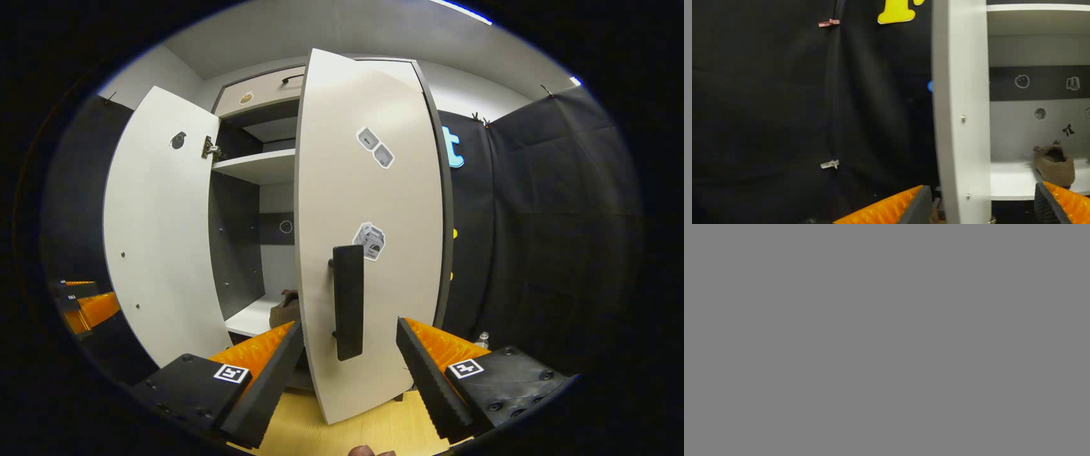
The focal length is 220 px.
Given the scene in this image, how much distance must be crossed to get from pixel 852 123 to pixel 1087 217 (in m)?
1.051

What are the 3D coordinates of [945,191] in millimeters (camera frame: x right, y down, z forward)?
(41, 79, 174)

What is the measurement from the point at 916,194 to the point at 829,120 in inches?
36.79

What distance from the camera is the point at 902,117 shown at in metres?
1.004

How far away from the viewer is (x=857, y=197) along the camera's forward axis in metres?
1.062

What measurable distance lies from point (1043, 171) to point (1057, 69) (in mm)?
362

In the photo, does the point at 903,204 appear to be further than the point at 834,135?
No

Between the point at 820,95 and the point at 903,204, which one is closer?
the point at 903,204

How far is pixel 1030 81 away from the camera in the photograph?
0.547 m

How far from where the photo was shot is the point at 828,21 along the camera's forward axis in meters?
0.983

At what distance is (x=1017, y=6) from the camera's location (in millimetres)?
340

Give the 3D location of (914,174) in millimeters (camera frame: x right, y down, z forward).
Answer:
(93, 343, 1023)

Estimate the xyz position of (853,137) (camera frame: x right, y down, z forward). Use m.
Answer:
(-0.195, 0.145, 1.076)

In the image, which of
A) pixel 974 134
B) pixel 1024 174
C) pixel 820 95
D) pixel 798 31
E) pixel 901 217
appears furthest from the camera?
pixel 820 95

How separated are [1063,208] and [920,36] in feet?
3.134

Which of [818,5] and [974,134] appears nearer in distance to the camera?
[974,134]

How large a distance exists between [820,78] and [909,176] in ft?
2.176

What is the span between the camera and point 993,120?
0.625 m

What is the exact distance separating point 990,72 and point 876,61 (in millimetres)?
567

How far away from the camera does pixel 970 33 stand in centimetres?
22.0

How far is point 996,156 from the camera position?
62.7 cm

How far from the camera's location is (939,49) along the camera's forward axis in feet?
0.516

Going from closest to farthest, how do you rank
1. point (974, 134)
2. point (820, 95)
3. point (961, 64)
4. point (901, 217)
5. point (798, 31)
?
point (901, 217), point (961, 64), point (974, 134), point (798, 31), point (820, 95)
